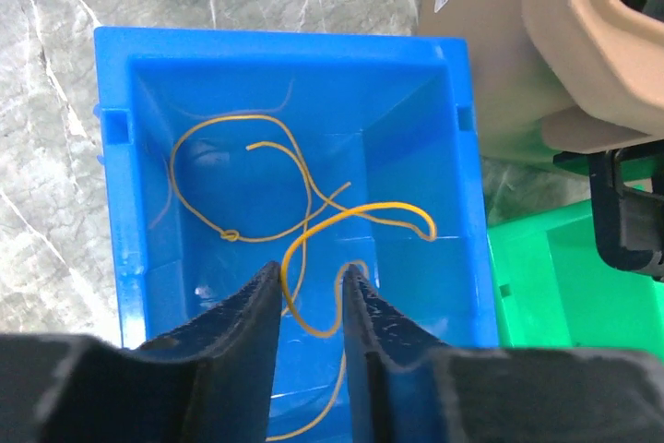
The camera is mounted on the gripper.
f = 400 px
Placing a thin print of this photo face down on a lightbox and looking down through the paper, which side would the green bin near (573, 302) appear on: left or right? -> left
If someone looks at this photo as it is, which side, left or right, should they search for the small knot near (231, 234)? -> left
